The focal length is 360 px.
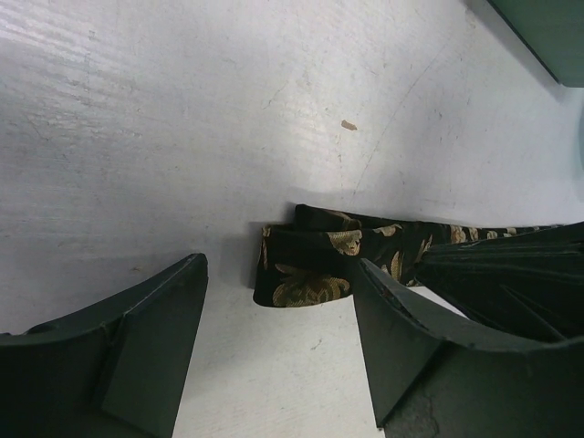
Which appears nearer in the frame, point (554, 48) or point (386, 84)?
point (386, 84)

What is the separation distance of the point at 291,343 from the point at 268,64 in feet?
0.480

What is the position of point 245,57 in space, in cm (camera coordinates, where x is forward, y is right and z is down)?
(14.1, -1.8, -6.5)

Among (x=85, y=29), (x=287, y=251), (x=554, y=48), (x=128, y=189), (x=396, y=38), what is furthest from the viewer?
(x=554, y=48)

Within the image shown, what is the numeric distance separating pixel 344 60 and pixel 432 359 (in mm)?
151

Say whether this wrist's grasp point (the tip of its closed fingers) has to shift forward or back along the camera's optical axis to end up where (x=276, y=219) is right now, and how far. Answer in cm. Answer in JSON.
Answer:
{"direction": "forward", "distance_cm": 2.3}

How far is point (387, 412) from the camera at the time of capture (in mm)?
94

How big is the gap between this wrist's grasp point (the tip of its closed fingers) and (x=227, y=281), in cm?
2.9

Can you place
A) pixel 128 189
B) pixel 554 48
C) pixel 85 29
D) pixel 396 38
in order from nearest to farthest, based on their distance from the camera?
pixel 85 29, pixel 128 189, pixel 396 38, pixel 554 48

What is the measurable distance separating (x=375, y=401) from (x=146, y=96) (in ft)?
0.404

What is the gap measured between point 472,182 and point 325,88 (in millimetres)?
188

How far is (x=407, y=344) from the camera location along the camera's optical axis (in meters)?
0.078

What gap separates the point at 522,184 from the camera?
378mm

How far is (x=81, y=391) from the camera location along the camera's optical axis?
6.4 cm

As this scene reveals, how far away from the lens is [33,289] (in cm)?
11.5

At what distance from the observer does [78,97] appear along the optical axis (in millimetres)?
109

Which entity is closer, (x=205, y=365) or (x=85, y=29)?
(x=85, y=29)

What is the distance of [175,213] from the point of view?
140 mm

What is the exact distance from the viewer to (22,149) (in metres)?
0.104

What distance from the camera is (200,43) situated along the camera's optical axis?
0.421 ft

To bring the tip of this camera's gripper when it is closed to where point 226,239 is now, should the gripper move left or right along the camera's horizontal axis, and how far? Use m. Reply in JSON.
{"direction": "left", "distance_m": 0.023}

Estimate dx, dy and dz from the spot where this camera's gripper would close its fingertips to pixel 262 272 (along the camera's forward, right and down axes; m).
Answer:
(0.006, -0.007, 0.004)

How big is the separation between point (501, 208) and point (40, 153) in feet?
1.245

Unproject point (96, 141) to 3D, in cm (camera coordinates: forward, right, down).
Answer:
(11.5, -6.3, -2.6)

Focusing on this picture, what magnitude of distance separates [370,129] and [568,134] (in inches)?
15.14

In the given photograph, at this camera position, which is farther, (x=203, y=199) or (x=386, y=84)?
(x=386, y=84)

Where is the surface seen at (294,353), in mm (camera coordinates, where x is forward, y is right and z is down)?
(208, 2, 76)
